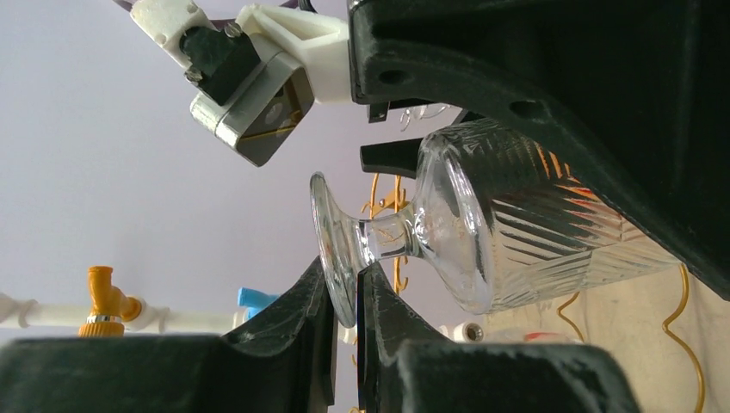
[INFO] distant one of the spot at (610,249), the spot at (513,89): the spot at (610,249)
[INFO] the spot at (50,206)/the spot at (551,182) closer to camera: the spot at (551,182)
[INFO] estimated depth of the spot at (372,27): 82 millimeters
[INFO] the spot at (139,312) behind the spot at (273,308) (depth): 333 millimeters
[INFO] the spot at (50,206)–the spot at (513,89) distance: 837 millimeters
